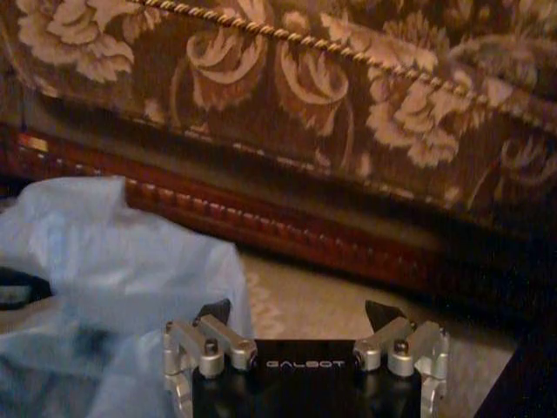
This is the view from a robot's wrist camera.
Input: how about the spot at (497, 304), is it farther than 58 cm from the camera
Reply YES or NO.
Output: YES
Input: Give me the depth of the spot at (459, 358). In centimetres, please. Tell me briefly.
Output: The estimated depth of the spot at (459, 358) from the camera is 71.4 cm.
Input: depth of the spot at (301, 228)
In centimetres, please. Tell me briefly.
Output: The spot at (301, 228) is at a depth of 67.4 cm.
